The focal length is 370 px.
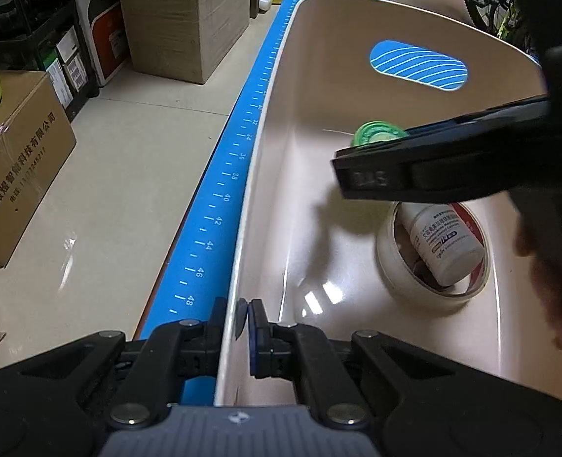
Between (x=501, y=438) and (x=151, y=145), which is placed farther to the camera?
(x=151, y=145)

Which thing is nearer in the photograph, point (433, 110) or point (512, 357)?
point (512, 357)

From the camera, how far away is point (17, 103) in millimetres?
595

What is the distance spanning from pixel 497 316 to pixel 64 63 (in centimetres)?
101.2

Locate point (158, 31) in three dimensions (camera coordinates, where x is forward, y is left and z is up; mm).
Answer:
(856, 319, 534)

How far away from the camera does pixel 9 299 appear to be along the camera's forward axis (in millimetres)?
622

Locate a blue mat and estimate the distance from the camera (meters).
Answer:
(219, 202), 0.252 meters

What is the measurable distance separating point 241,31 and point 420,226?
1.094 metres

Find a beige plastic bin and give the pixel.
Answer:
(274, 142)

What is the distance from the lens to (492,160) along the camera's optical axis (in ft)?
0.385

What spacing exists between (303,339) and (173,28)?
3.177 feet

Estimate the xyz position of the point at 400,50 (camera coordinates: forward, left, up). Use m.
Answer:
(0.392, -0.149, 0.211)

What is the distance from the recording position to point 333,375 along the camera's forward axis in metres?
0.076

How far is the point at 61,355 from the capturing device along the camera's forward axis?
0.069 meters

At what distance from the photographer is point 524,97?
22.8 cm

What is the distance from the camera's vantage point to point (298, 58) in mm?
226

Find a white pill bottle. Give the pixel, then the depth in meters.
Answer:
[443,246], 0.222 meters

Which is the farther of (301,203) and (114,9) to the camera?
(114,9)

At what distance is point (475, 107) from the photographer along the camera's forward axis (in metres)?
0.265

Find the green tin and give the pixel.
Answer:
[375,134]

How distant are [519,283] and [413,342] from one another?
98 millimetres
